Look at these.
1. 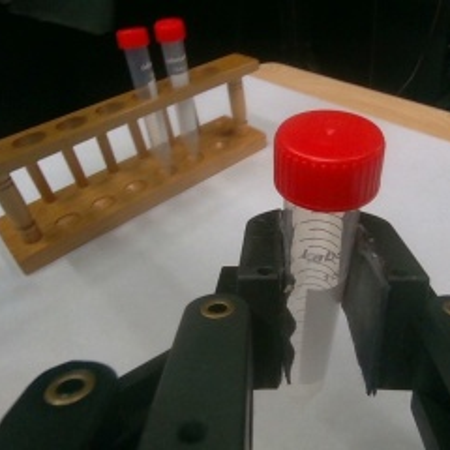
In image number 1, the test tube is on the right.
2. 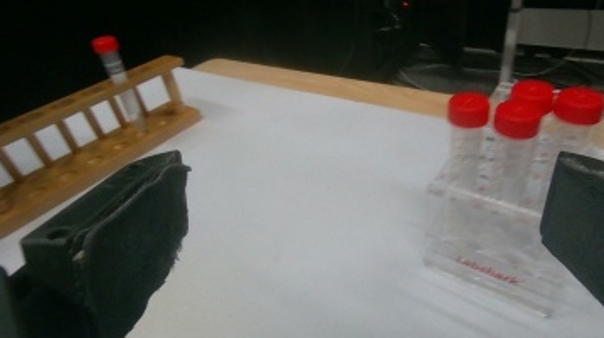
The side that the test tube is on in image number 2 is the left.
